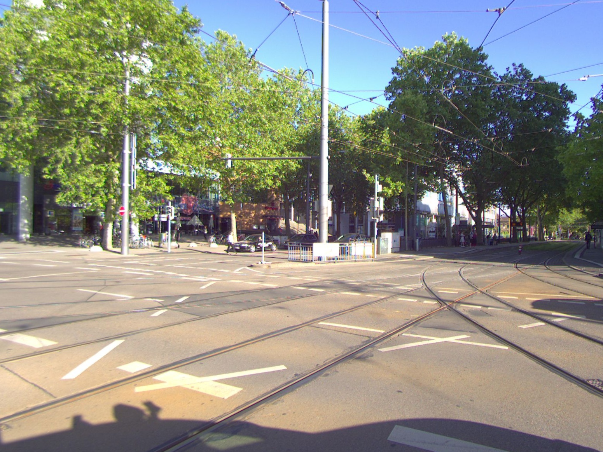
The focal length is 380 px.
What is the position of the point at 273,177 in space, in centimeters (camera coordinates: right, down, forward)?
(-267, -466, 3824)

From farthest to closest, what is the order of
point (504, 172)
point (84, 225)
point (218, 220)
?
point (218, 220)
point (84, 225)
point (504, 172)

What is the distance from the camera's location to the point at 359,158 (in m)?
50.4

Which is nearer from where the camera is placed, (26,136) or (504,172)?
(26,136)

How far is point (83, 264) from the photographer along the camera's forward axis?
1892 cm

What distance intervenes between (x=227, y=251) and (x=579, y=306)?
2289 centimetres

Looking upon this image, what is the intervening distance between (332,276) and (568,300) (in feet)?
24.6

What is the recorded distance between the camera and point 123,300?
9113 millimetres

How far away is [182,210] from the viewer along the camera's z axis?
66097 mm

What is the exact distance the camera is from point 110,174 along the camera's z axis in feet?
90.6

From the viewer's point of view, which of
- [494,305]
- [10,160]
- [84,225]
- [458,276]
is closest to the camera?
[494,305]

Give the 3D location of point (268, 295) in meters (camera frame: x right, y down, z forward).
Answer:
(-0.81, 1.68, 9.72)

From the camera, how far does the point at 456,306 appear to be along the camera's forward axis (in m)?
8.09

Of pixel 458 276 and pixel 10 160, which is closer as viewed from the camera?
pixel 458 276

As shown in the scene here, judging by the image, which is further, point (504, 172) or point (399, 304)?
point (504, 172)

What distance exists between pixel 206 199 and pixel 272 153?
38.0 metres

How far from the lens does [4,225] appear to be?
52552 millimetres

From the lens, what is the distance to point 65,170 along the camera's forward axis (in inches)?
1119

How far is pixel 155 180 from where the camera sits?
1154 inches

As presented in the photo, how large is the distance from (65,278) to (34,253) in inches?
685

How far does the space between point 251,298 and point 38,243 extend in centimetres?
3819

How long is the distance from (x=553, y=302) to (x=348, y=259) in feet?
37.5

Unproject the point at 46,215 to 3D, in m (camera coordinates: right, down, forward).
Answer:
(-30.28, -1.22, 47.74)
